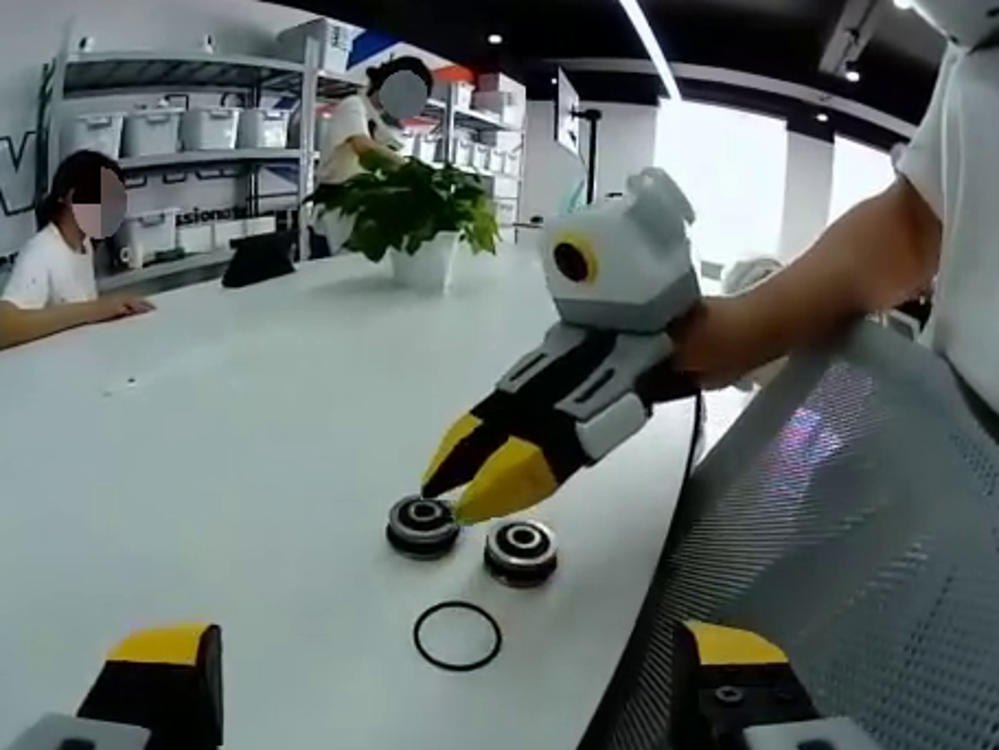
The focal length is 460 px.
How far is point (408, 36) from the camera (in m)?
3.179
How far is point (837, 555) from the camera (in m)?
0.150
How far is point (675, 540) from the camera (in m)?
0.323
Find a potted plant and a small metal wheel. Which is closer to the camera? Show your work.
Potted plant: pixel (412, 209), depth ≈ 86.0 cm
Small metal wheel: pixel (520, 553), depth ≈ 25.1 cm
Compare the depths: 25.1 < 86.0
Answer: small metal wheel
